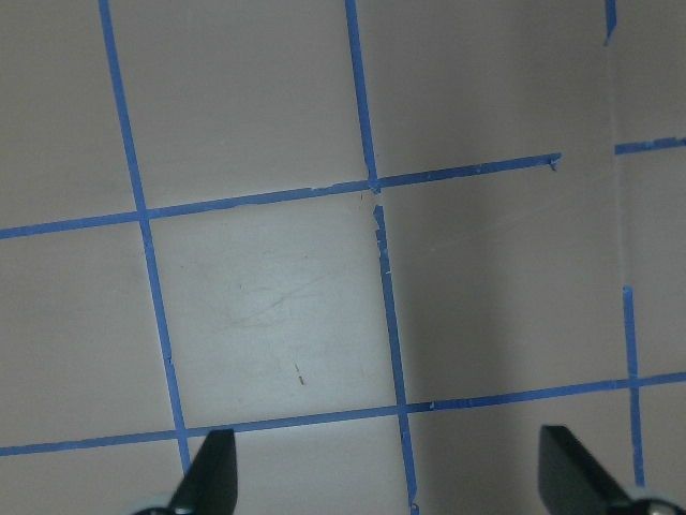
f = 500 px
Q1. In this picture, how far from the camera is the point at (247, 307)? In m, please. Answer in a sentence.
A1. Its depth is about 0.518 m.

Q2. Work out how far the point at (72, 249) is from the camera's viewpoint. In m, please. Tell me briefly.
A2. Looks like 0.516 m.

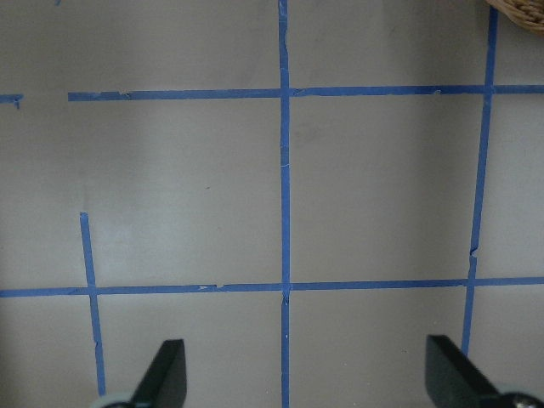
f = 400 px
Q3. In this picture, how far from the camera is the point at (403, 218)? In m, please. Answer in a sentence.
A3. Its depth is about 0.484 m.

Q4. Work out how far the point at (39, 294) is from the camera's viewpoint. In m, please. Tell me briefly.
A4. Looks like 0.498 m.

